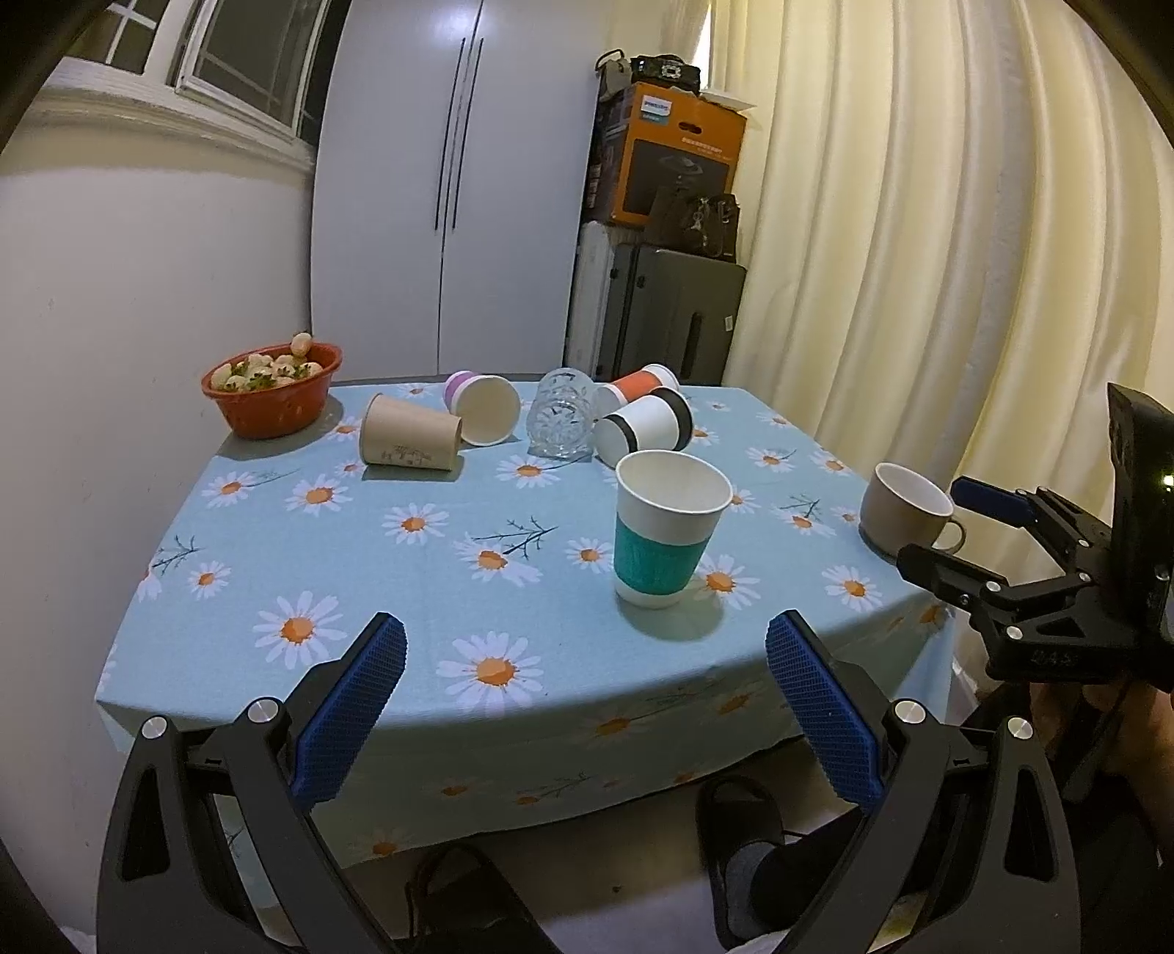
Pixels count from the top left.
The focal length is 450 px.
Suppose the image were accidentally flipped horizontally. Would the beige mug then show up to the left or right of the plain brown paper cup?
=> left
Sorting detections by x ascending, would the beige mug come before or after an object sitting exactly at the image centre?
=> after
